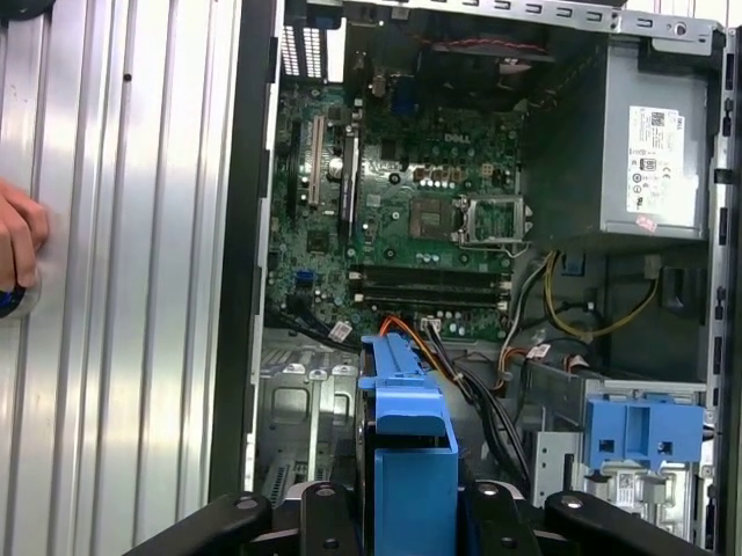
Left/right direction to push the grey box at pixel (577, 180) to the motherboard at pixel (398, 205): left.
Seen from the camera, the offset of the motherboard at pixel (398, 205) from the white sticker at pixel (655, 127) is 180 millimeters left, 35 millimeters down and 128 millimeters forward.
